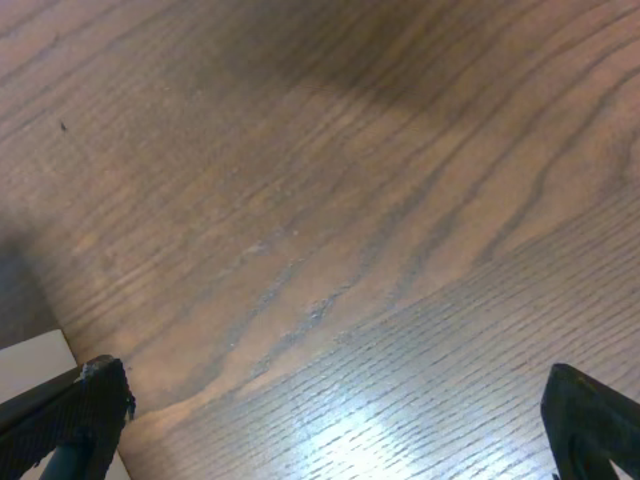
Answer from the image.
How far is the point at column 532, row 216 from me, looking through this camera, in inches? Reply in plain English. In this image, the depth of the point at column 532, row 216 is roughly 8.0 in.
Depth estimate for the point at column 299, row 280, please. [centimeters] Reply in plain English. The estimated depth of the point at column 299, row 280 from the camera is 22.4 cm.
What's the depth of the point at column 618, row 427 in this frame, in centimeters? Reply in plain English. The camera is separated from the point at column 618, row 427 by 6.9 cm.
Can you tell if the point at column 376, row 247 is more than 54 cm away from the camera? no
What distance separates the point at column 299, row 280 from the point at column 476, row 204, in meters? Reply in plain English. The real-world distance between the point at column 299, row 280 and the point at column 476, row 204 is approximately 0.096 m.
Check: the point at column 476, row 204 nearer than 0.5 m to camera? yes
